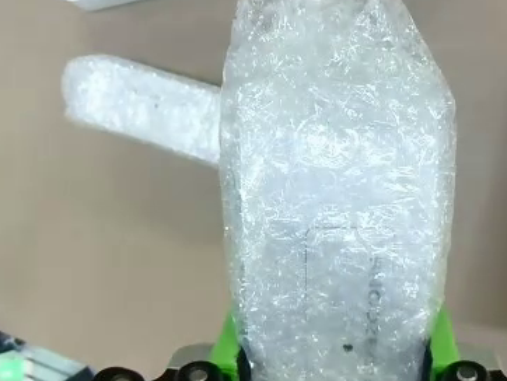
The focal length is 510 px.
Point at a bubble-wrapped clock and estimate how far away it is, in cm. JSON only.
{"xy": [339, 199], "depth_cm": 10.5}
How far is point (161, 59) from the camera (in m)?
0.419
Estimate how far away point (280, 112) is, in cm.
10.2
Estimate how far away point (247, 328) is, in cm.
11.5
